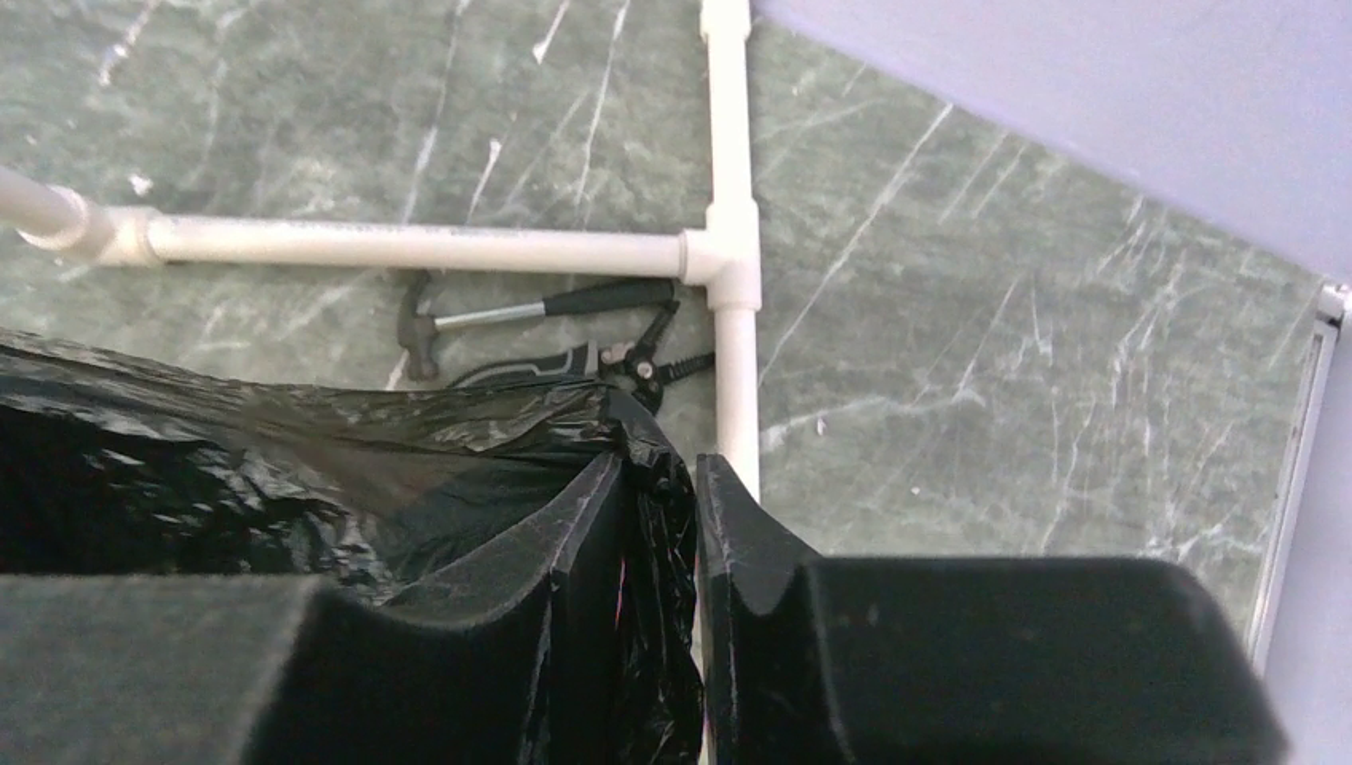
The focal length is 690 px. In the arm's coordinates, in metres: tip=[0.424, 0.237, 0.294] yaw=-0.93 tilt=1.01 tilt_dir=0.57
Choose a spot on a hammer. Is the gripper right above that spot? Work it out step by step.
Hammer: pixel (627, 294)
Going straight down, the gripper lands at: (625, 472)
Gap right in the image ≈ -0.001 m
Gap up in the image ≈ 0.111 m
Image right, in the arm's axes = (cos(yaw), sin(yaw)) = (cos(-0.93), sin(-0.93)) = (0.598, -0.802)
Image up, in the arm's axes = (-sin(yaw), cos(yaw)) = (0.802, 0.598)
Move = gap right · image right + gap up · image up = -0.001 · (0.598, -0.802) + 0.111 · (0.802, 0.598) = (0.088, 0.067) m
Target = tip + move = (0.424, 0.237) + (0.088, 0.067) = (0.512, 0.304) m
Distance to move = √(0.088² + 0.067²) = 0.111 m
Lined up (within 0.02 m)? 0.111 ≥ 0.02, so no
